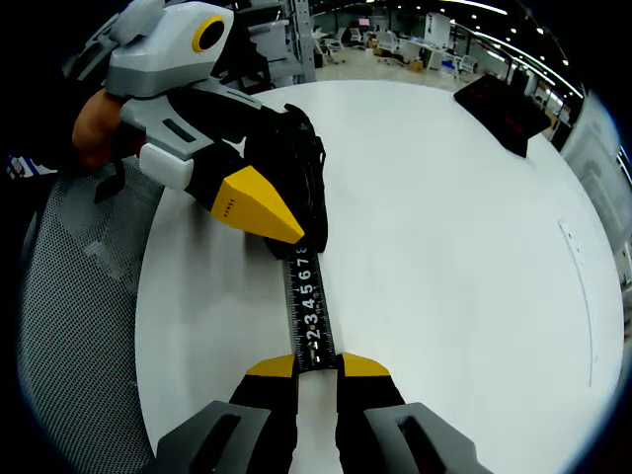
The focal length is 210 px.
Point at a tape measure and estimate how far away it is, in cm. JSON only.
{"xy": [310, 330], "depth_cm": 11.4}
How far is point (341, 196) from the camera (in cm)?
18.9
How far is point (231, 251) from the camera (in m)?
0.164
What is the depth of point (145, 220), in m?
0.209
